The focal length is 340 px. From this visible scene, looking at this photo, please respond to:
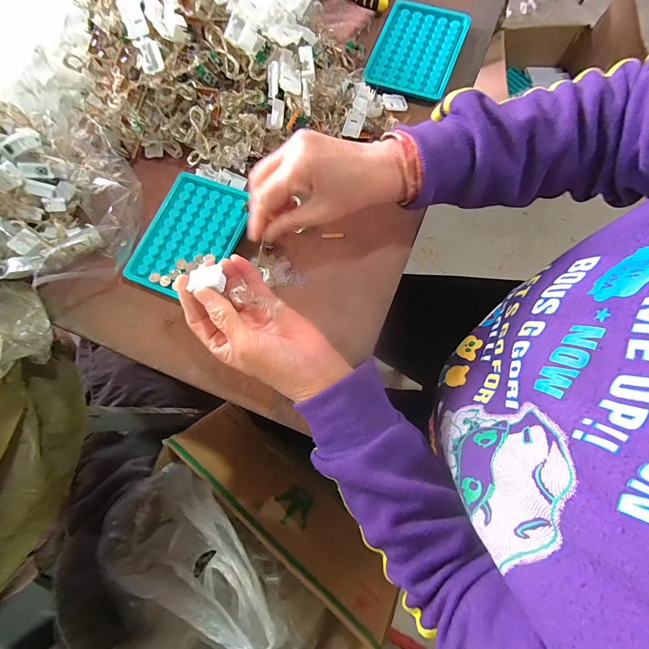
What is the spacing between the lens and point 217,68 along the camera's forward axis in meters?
0.337

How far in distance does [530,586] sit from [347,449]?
133mm

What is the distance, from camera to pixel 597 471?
6.35 inches

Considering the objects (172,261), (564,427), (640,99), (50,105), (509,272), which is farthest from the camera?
(509,272)

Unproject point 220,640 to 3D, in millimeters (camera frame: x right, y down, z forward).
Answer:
(-113, 345, 374)

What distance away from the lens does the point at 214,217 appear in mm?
362

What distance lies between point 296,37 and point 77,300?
34.7 centimetres

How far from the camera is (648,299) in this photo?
0.608 ft

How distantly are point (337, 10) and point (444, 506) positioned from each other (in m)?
0.561

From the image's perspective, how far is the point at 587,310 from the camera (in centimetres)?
21.9

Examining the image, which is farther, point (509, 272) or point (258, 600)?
point (509, 272)

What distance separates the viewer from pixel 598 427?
0.175 meters

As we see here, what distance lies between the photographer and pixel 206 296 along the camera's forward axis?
26.0cm

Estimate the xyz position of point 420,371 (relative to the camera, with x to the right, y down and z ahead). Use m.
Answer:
(0.160, 0.078, 0.569)

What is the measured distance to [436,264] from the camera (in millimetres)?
1138

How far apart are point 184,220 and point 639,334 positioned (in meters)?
0.385

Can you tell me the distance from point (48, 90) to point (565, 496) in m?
0.622

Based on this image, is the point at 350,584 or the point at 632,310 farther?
the point at 350,584

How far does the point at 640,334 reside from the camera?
7.24 inches

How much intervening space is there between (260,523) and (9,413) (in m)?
0.348

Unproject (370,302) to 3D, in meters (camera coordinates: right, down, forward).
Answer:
(0.045, -0.022, 0.341)

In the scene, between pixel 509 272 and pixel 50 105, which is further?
pixel 509 272

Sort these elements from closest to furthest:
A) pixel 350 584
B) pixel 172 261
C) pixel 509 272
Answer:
pixel 172 261 → pixel 350 584 → pixel 509 272
